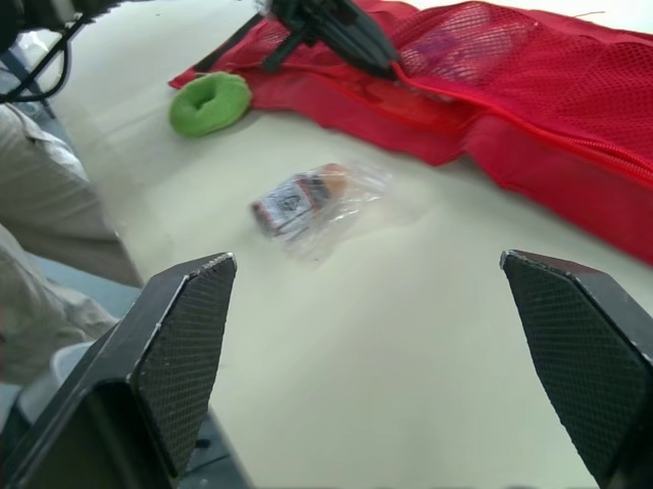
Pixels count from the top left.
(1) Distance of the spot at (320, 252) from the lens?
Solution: 241 millimeters
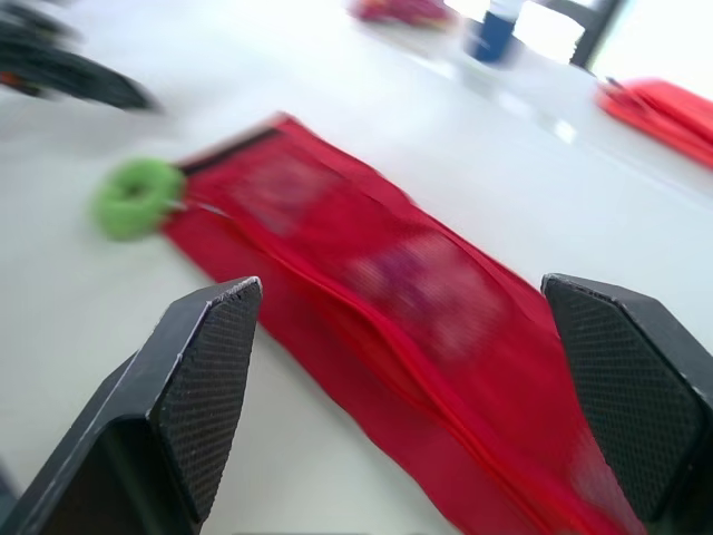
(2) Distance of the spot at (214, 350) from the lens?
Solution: 73 millimeters
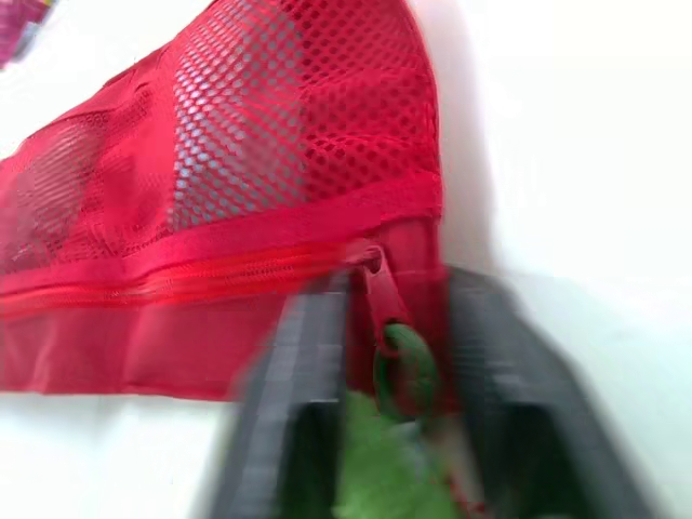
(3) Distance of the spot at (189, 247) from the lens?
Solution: 125 millimeters
